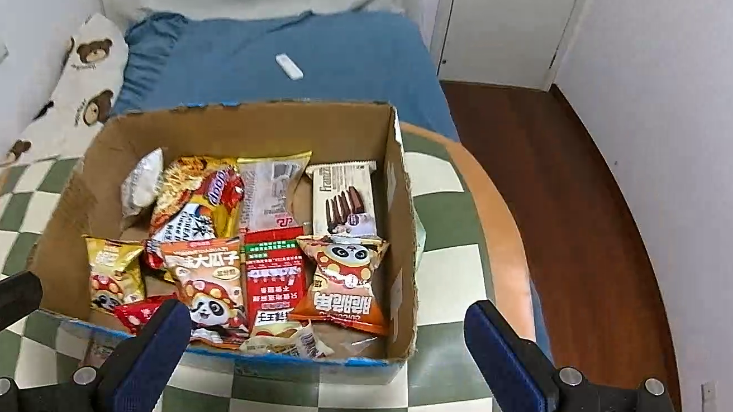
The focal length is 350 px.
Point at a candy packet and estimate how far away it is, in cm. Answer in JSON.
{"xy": [339, 295], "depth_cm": 28.2}
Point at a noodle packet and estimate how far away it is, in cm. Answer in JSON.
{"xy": [115, 275], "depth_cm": 28.4}
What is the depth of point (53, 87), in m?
1.003
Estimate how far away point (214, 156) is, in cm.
39.5
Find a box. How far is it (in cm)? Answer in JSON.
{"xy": [339, 132], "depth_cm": 35.9}
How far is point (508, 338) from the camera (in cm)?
8.5
